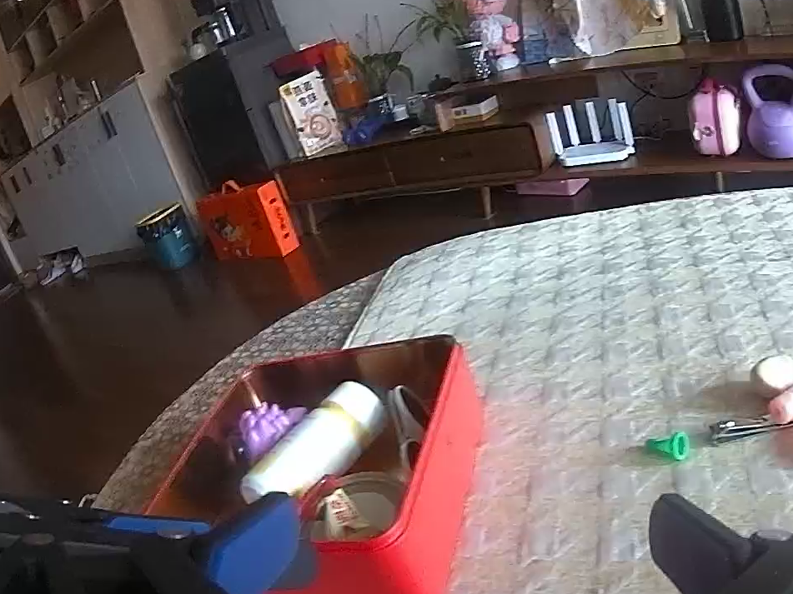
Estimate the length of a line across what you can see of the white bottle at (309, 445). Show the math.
Physical span ≈ 4.4 cm
Endpoints: (291, 427), (338, 475)
Span in the image = √((338 - 291)² + (475 - 427)²) = 67 px
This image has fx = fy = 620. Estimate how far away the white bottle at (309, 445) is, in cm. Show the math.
Distance from the camera = focal length × physical span / span in the image = 620 × 4.4 / 67 = 40.7 cm
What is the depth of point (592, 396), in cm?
42.7
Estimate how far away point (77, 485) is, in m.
1.494
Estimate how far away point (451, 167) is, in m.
2.049
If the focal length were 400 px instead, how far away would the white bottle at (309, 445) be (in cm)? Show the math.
Distance from the camera = focal length × physical span / span in the image = 400 × 4.4 / 67 = 26.3 cm
